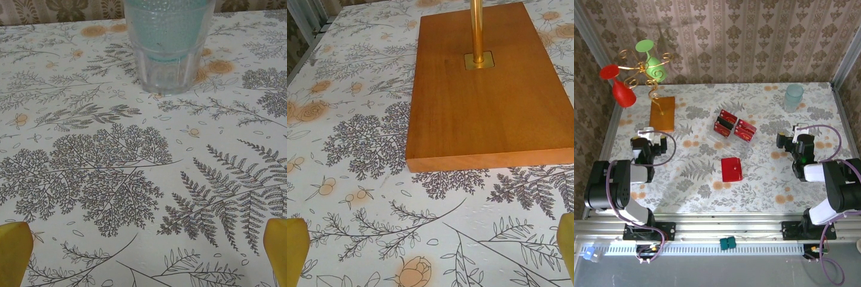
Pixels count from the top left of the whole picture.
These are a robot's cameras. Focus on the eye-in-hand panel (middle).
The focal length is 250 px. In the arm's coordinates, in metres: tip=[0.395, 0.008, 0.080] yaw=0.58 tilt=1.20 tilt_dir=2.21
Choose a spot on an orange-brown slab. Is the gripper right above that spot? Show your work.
Orange-brown slab: pixel (490, 91)
Going straight down, the gripper lands at: (449, 273)
Offset right in the image ≈ 0.043 m
Offset up in the image ≈ 0.125 m
Image right, in the arm's axes = (cos(yaw), sin(yaw)) = (cos(0.58), sin(0.58)) = (0.836, 0.548)
Image up, in the arm's axes = (-sin(yaw), cos(yaw)) = (-0.548, 0.836)
Move = offset right * image right + offset up * image up = 0.043 * (0.836, 0.548) + 0.125 * (-0.548, 0.836) = (-0.033, 0.128) m
Target = tip + move = (0.395, 0.008) + (-0.033, 0.128) = (0.362, 0.136) m
Length of the move = sqrt((-0.033)^2 + 0.128^2) = 0.132 m
Lined up (within 0.02 m)? 0.132 >= 0.02, so no
